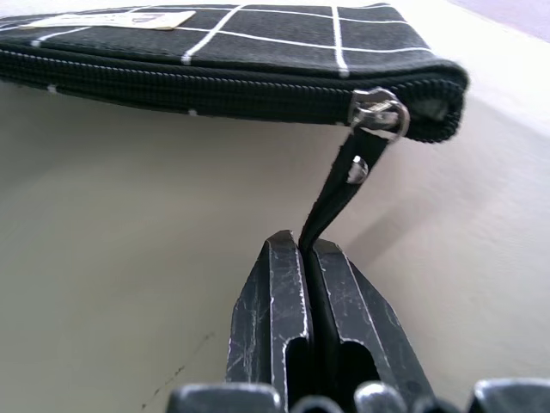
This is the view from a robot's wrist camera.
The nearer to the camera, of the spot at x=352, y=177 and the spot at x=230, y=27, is the spot at x=352, y=177.
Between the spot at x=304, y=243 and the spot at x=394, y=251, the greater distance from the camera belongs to the spot at x=394, y=251.
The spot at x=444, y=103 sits 74 mm from the camera.
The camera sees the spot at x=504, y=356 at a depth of 92 mm.
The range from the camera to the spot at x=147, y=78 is 79 mm.
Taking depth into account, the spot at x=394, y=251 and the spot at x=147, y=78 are 89 mm apart.
